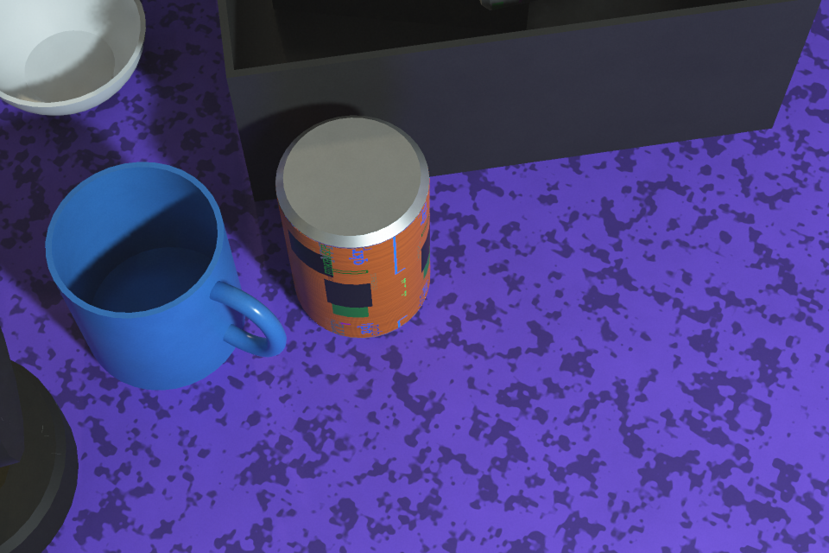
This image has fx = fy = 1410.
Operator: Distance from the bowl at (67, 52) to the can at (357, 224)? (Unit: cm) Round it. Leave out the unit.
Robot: 27
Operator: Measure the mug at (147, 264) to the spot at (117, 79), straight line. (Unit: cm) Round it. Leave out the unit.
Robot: 11
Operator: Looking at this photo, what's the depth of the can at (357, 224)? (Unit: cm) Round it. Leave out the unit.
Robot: 66
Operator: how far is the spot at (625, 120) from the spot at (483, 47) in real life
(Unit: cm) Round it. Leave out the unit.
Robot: 12
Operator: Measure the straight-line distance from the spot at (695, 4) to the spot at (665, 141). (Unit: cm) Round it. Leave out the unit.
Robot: 10
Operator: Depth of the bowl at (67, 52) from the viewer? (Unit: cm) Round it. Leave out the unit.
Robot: 84
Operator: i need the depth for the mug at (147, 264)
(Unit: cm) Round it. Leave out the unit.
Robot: 77
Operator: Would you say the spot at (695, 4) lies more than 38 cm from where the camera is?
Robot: Yes.
